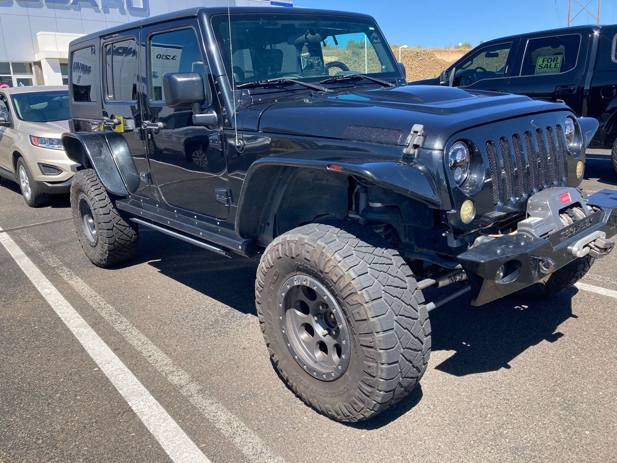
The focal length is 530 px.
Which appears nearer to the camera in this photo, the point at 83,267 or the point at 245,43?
the point at 245,43

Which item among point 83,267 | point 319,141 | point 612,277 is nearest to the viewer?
point 319,141

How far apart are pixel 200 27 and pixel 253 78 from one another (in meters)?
0.47

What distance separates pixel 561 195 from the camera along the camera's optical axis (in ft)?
9.11

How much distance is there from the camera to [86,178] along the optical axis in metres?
4.86

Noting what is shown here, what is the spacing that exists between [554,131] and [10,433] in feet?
11.1

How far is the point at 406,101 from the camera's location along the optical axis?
2965mm

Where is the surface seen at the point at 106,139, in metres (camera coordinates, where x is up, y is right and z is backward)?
(0.80, -1.77, -4.61)

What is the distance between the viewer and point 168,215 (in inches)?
160

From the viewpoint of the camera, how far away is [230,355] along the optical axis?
3395mm

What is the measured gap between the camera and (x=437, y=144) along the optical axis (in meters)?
2.41

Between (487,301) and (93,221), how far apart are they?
3.92 m

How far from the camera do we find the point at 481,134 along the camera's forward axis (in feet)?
8.45

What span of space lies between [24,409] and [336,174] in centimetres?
215

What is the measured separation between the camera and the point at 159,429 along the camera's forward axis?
2693 millimetres

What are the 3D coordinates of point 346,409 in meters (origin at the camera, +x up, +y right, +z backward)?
(-0.86, 0.19, -2.55)

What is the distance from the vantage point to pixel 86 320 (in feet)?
13.2

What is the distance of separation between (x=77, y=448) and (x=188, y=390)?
65cm

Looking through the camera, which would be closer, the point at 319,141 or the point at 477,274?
the point at 477,274

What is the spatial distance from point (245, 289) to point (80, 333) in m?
1.32

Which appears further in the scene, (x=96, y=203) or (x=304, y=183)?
(x=96, y=203)

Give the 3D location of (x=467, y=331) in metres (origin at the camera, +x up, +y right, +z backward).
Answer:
(-0.67, 1.08, -3.54)

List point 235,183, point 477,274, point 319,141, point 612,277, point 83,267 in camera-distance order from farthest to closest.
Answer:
point 83,267, point 612,277, point 235,183, point 319,141, point 477,274
